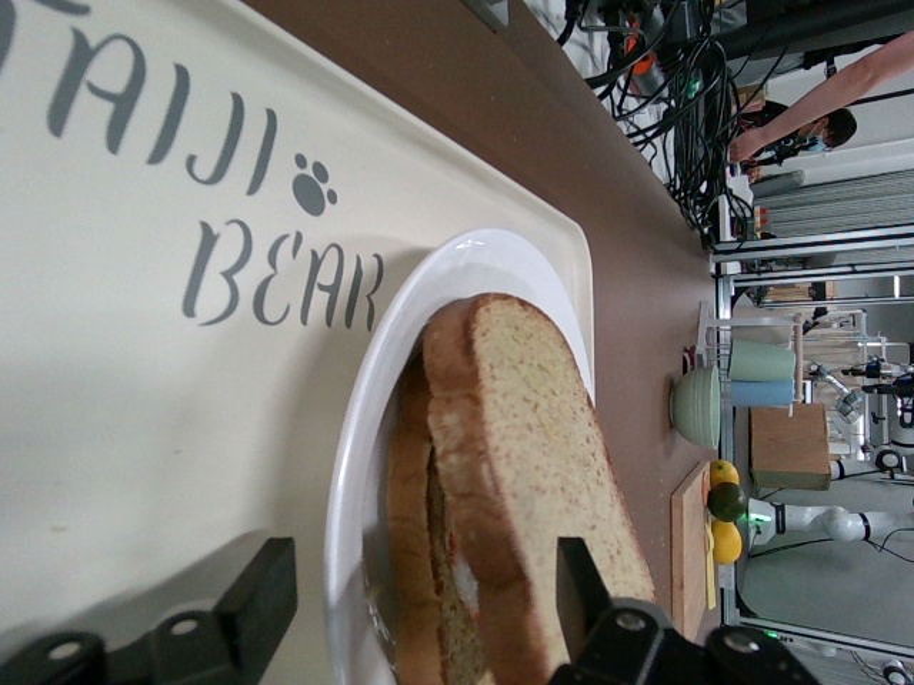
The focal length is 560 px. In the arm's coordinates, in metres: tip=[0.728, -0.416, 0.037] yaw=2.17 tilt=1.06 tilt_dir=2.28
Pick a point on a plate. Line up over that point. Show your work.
Plate: at (487, 260)
Where the gripper would land: (426, 557)
Offset right in the image ≈ 0.065 m
Offset up in the image ≈ 0.099 m
Image right, in the arm's axes = (cos(yaw), sin(yaw)) = (cos(2.17), sin(2.17)) = (-0.564, 0.826)
Image up, in the arm's axes = (-sin(yaw), cos(yaw)) = (-0.826, -0.564)
Move = offset right × image right + offset up × image up = 0.065 × (-0.564, 0.826) + 0.099 × (-0.826, -0.564) = (-0.118, -0.002) m
Goal = tip + move = (0.728, -0.416) + (-0.118, -0.002) = (0.610, -0.418) m
Distance to move = √((-0.118)² + (-0.002)²) = 0.118 m
Lined up before moving (within 0.02 m)? 0.118 ≥ 0.02, so no
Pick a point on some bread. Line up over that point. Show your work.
Bread: at (521, 455)
Where the gripper would land: (426, 557)
Offset right in the image ≈ 0.027 m
Offset up in the image ≈ 0.027 m
Image right, in the arm's axes = (cos(yaw), sin(yaw)) = (cos(2.17), sin(2.17)) = (-0.564, 0.826)
Image up, in the arm's axes = (-sin(yaw), cos(yaw)) = (-0.826, -0.564)
Move = offset right × image right + offset up × image up = 0.027 × (-0.564, 0.826) + 0.027 × (-0.826, -0.564) = (-0.038, 0.007) m
Goal = tip + move = (0.728, -0.416) + (-0.038, 0.007) = (0.690, -0.409) m
Distance to move = √((-0.038)² + 0.007²) = 0.039 m
Lined up before moving (within 0.02 m)? 0.039 ≥ 0.02, so no
